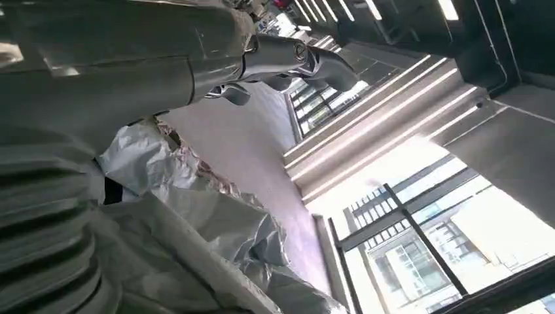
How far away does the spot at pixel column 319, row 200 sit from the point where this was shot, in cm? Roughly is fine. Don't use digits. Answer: Three hundred nineteen centimetres
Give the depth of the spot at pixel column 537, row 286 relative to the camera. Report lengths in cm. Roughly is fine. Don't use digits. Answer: One hundred ninety-five centimetres
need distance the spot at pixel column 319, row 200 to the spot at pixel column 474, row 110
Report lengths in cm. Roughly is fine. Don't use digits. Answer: One hundred eighty-nine centimetres
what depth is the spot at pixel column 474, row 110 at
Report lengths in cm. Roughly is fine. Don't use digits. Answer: Two hundred ninety-two centimetres
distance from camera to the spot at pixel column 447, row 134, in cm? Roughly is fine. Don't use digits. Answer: Two hundred ninety-five centimetres
